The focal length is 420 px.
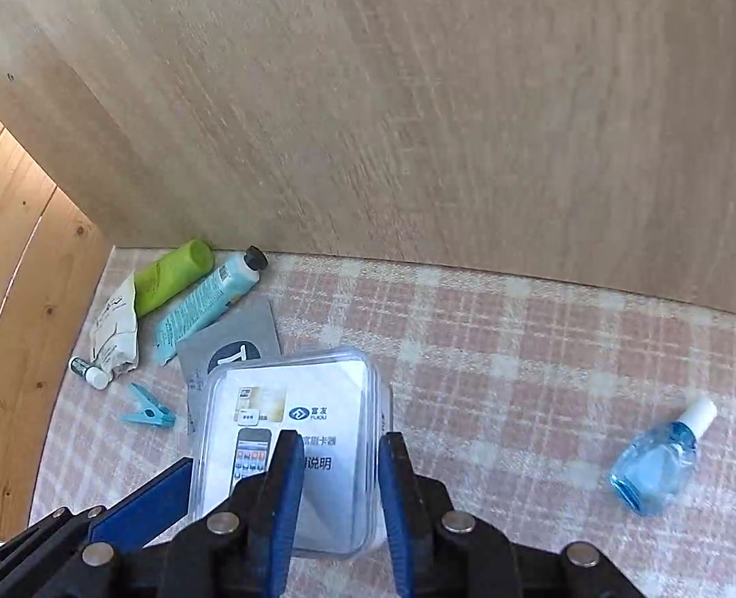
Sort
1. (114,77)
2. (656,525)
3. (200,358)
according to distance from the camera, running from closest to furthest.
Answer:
1. (656,525)
2. (114,77)
3. (200,358)

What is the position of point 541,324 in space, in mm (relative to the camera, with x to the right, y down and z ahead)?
(76, 10, 171)

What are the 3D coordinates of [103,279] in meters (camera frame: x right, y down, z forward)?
(-0.263, -0.024, 0.358)

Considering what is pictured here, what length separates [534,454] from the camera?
15.0 centimetres

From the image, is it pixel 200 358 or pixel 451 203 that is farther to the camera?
pixel 200 358

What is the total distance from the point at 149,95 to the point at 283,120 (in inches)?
3.05

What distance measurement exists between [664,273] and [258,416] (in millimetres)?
172

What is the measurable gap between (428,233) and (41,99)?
0.265 m

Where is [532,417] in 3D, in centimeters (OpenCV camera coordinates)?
(6.8, 4.7, 15.6)

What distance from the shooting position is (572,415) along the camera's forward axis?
15.0cm

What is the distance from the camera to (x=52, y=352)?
330 mm

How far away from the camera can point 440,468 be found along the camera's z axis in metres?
0.163

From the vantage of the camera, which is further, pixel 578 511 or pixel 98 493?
pixel 98 493

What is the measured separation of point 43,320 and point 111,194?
0.167 metres

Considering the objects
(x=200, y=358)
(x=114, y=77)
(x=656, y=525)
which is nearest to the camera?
(x=656, y=525)

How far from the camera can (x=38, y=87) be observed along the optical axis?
0.598 feet

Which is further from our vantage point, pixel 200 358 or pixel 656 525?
pixel 200 358

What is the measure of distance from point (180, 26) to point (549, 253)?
7.17 inches

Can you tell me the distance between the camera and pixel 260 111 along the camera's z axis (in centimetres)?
16.3

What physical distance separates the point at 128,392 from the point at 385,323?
20.8 cm

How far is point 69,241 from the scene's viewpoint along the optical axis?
330 mm

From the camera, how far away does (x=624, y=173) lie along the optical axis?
12.3 centimetres

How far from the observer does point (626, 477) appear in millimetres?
129
